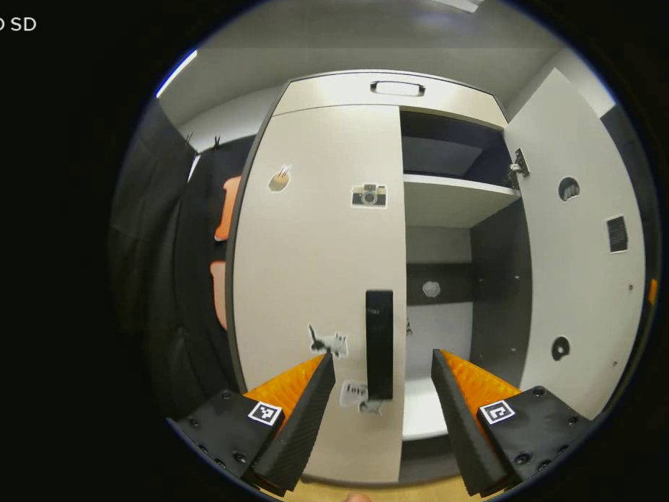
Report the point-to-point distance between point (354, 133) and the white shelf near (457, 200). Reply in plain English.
As the crow flies, point (354, 133) to the white shelf near (457, 200) is 22.6 centimetres.
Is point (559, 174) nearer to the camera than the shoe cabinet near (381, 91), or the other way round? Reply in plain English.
From the camera's viewpoint, the closer of the shoe cabinet near (381, 91) and point (559, 174) is point (559, 174).
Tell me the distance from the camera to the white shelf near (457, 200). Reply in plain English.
The white shelf near (457, 200) sits 36.3 centimetres from the camera.
